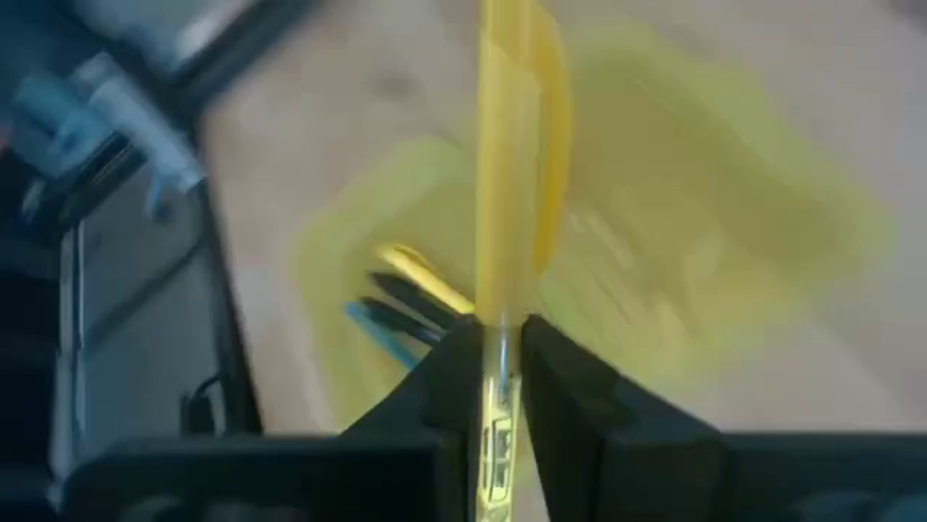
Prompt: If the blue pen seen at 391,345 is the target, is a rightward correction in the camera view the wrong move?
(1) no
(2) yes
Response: 2

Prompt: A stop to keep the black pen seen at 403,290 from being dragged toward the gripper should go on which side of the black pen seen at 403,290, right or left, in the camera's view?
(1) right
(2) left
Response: 1

